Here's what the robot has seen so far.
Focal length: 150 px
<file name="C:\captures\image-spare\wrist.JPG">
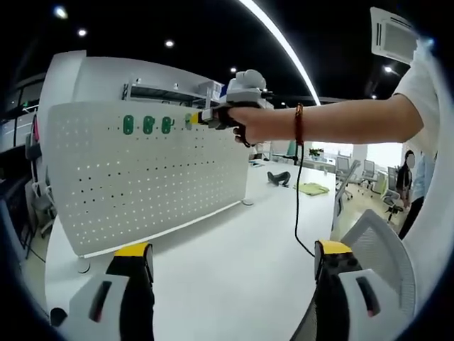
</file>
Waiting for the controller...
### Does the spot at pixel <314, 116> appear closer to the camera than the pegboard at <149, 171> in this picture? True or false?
True.

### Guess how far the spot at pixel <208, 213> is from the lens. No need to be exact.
0.54 m.

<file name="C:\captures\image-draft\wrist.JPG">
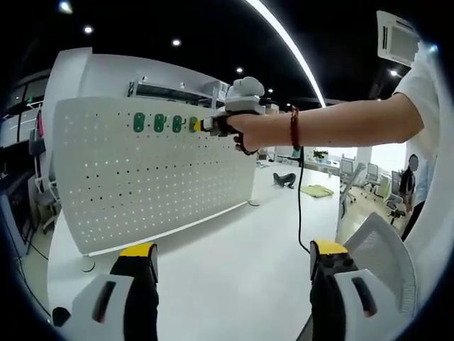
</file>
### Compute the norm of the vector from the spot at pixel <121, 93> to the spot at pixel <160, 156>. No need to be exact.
2.55 m.

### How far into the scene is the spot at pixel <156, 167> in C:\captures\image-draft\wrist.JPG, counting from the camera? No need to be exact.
0.34 m.

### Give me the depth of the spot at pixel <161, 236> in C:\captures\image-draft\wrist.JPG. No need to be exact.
0.38 m.

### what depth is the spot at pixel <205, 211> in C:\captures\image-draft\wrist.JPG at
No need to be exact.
0.50 m.

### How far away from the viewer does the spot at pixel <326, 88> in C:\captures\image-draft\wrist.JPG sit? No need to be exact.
3.33 m.

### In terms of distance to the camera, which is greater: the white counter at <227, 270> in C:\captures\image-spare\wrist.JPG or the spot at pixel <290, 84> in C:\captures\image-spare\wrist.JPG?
The spot at pixel <290, 84> in C:\captures\image-spare\wrist.JPG.

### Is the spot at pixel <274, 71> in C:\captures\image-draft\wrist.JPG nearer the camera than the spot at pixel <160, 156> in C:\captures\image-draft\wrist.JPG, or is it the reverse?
The spot at pixel <160, 156> in C:\captures\image-draft\wrist.JPG.

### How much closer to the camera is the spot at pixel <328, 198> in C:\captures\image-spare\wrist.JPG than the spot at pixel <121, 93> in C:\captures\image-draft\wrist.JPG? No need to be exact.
0.99 m.

